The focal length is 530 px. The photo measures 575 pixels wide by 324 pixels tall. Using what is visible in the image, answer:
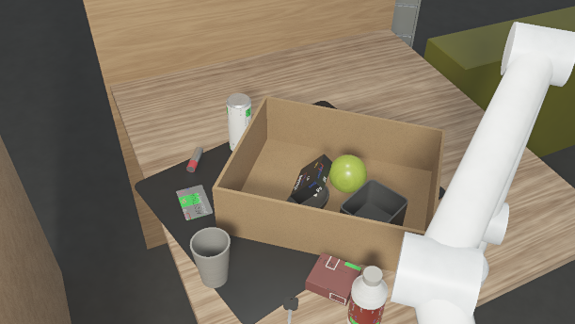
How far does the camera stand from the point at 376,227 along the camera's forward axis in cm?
91.6

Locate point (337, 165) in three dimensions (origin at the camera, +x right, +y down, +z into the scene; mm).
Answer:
(98, 7, 1041)

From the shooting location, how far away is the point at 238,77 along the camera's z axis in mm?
1451

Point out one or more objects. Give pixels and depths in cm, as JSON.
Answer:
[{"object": "cup", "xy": [210, 247], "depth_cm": 95.6}, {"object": "bottle", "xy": [367, 301], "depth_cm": 82.7}, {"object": "card", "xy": [194, 202], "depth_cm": 110.7}, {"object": "box", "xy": [311, 179], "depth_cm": 100.7}]

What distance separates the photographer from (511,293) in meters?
1.724

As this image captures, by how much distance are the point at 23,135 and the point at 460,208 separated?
7.094ft

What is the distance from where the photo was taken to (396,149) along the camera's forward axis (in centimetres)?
116.6

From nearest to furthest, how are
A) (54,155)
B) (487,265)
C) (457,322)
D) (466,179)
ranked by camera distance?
(457,322)
(466,179)
(487,265)
(54,155)

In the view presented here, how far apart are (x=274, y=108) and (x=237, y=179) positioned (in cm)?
19.7

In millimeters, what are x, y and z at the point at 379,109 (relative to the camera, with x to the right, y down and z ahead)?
(237, -134, 1356)

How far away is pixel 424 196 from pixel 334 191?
19.4 centimetres

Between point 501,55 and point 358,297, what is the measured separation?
1201mm

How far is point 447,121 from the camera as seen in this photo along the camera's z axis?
1.323 m

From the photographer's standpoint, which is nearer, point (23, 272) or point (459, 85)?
point (23, 272)

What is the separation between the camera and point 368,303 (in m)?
0.828

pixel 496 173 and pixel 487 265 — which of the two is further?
pixel 487 265

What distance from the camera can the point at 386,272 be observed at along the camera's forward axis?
3.227 ft

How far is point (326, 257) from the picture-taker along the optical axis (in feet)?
3.191
